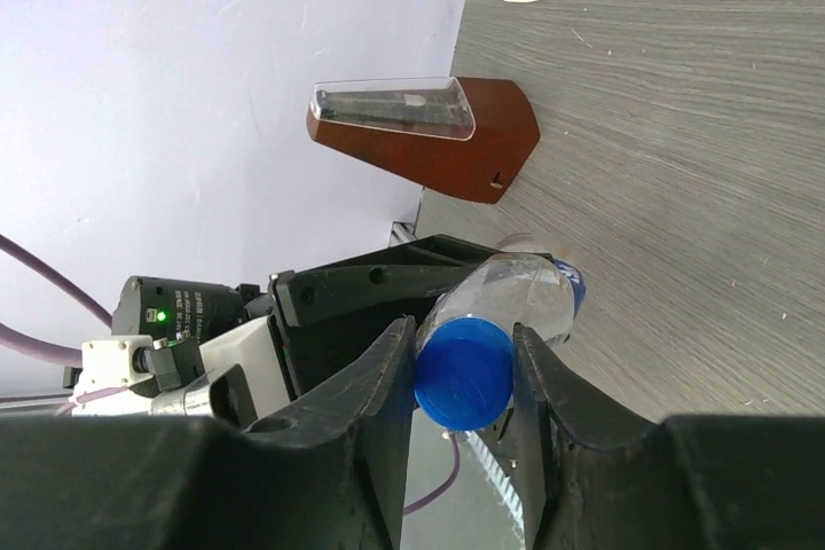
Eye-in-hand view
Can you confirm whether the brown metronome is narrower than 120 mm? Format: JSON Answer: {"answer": true}
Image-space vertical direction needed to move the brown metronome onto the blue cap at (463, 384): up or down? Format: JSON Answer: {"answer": "down"}
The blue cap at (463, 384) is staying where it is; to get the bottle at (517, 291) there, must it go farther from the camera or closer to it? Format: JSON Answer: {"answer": "closer"}
